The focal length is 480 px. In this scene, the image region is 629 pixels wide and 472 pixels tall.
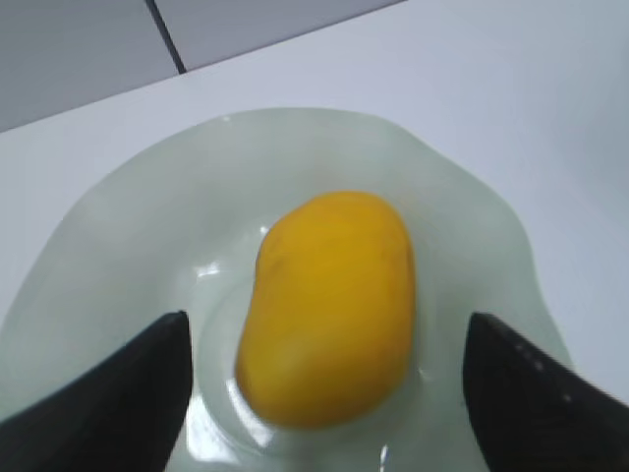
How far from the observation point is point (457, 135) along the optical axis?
0.273m

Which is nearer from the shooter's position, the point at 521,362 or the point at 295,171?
the point at 521,362

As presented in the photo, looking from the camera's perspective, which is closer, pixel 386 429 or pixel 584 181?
pixel 386 429

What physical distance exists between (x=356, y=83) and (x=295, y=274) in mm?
154

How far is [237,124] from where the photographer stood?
229 millimetres

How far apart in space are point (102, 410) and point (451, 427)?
0.496ft

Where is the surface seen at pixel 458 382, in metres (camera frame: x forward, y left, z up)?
(0.197, -0.058, -0.067)

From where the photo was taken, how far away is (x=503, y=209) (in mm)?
218

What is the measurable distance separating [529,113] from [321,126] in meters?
0.126

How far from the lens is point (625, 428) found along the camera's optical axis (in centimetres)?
7.1

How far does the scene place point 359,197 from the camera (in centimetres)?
20.5

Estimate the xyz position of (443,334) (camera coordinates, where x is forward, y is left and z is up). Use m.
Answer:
(0.213, -0.057, -0.051)

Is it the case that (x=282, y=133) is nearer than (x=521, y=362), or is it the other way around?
(x=521, y=362)

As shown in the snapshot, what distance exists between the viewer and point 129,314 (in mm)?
221

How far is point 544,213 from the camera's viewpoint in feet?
0.811

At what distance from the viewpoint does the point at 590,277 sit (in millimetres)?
231

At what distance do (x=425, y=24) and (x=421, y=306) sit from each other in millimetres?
189

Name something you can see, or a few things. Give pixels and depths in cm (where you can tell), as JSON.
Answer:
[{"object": "mango", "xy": [329, 306], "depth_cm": 17.8}, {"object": "plate", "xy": [472, 217]}]
